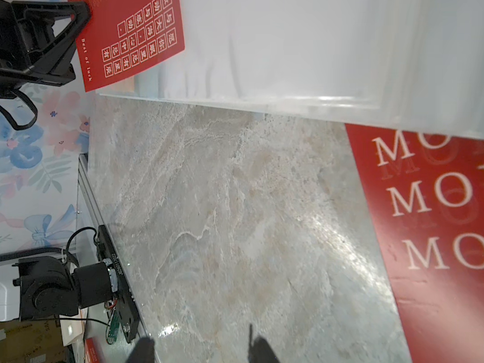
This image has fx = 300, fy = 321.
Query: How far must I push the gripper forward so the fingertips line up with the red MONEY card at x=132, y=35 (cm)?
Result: 24.4 centimeters
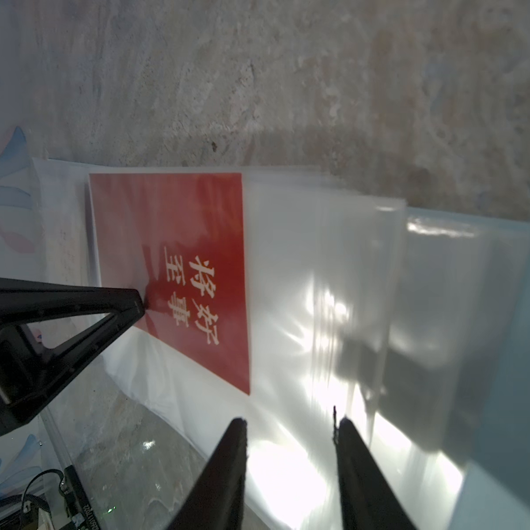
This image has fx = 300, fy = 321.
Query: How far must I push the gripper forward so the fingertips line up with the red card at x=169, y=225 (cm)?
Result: 8.9 centimeters
